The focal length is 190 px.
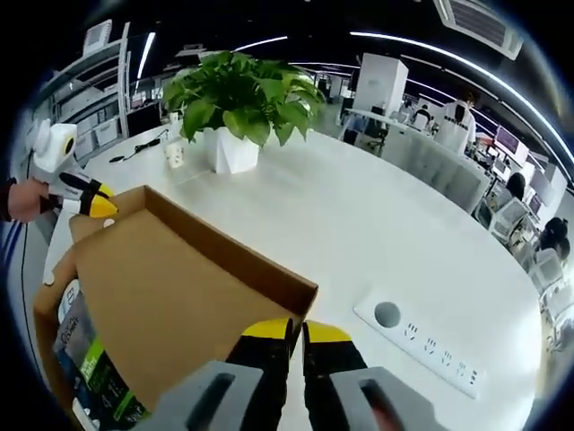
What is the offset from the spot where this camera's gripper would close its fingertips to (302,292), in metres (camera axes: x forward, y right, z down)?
(0.016, -0.006, -0.008)

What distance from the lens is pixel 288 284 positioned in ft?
0.480

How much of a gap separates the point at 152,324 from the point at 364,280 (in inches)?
10.44

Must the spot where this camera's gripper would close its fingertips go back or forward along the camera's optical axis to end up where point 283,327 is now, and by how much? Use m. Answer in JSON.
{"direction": "back", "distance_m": 0.033}

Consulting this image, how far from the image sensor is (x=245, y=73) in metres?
0.256

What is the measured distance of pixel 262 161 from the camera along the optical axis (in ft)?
1.658

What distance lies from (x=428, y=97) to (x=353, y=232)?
22.267 ft

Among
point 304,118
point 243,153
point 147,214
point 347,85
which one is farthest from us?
point 347,85

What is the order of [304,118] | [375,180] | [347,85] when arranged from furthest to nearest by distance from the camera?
[347,85], [375,180], [304,118]

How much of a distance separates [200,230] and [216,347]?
0.376 feet

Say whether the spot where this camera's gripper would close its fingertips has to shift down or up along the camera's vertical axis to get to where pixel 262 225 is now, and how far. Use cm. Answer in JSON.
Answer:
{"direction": "up", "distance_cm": 6.5}

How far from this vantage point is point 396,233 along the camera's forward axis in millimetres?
343

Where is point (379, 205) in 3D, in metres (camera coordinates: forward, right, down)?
(0.412, 0.197, -0.062)

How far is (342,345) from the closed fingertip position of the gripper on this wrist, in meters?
0.052

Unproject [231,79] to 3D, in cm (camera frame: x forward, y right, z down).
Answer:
(25.9, -12.2, -29.0)

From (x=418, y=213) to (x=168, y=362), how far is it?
1.789ft

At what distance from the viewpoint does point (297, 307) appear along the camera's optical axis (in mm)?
152

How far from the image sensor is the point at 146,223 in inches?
8.27

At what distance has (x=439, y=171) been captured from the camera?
597mm

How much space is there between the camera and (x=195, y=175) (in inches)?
16.63

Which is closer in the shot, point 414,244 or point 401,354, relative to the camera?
point 401,354

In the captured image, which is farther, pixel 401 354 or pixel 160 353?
pixel 401 354

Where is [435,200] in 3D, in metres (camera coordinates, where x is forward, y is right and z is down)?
(0.498, 0.462, -0.102)

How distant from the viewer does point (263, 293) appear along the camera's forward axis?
0.165m

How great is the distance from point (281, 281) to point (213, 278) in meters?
0.071

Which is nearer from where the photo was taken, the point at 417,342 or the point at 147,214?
the point at 417,342

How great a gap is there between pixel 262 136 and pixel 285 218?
17.8 cm
